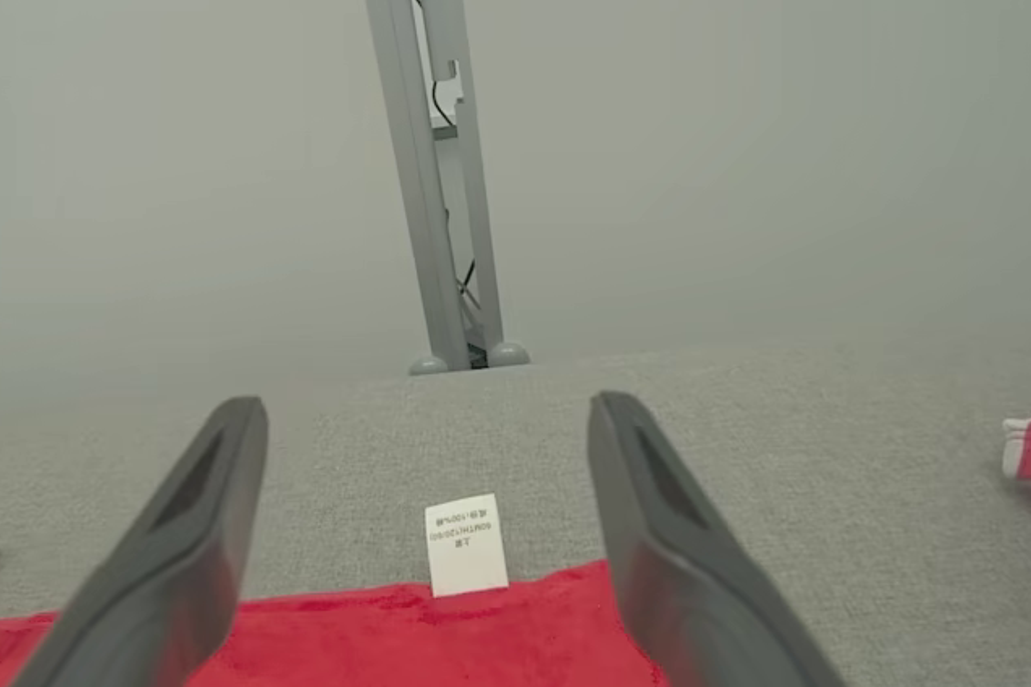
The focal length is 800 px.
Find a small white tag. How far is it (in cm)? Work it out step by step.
Pixel: (462, 529)
Opposite edges: (457, 500), (471, 590)
Size in the image = √((471 − 457)² + (590 − 500)²) = 91 px
Physical size ≈ 3.0 cm
Distance from the camera = focal length × physical size / size in the image = 800 × 3.0 / 91 = 26.4 cm
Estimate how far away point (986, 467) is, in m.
0.299
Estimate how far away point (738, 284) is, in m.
0.714
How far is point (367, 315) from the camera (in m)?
0.755
